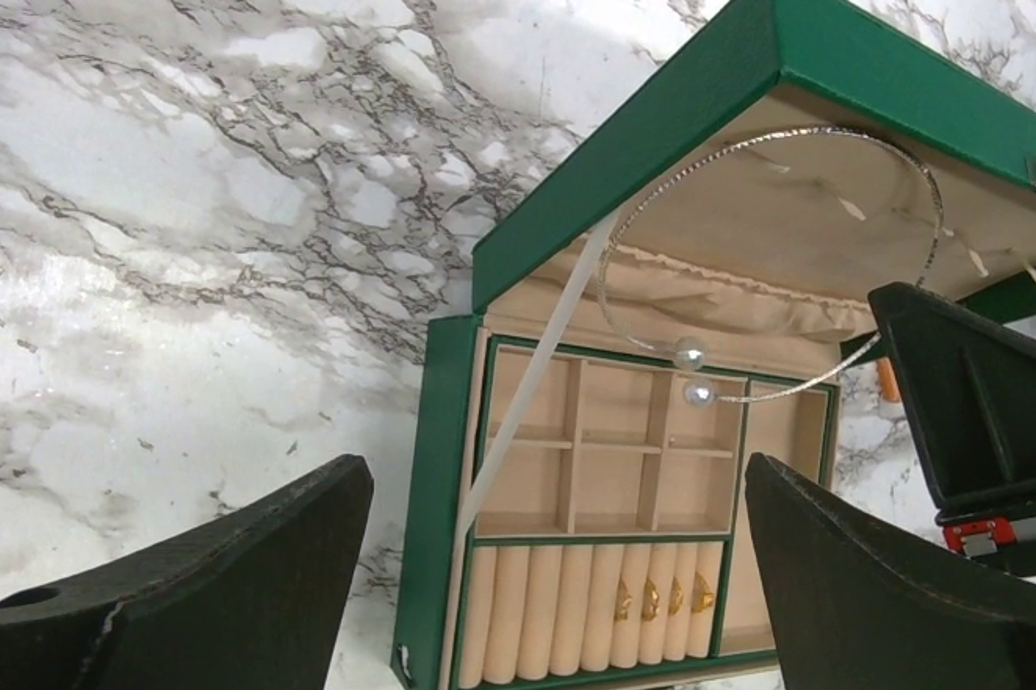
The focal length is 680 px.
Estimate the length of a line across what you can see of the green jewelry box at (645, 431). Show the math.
Physical size ≈ 31.9 cm
Edges: (393, 667), (1005, 96)
Apparent size = √((1005 − 393)² + (667 − 96)²) = 837 px
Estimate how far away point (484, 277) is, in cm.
27.2
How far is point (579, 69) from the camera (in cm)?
36.6
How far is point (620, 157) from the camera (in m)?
0.192
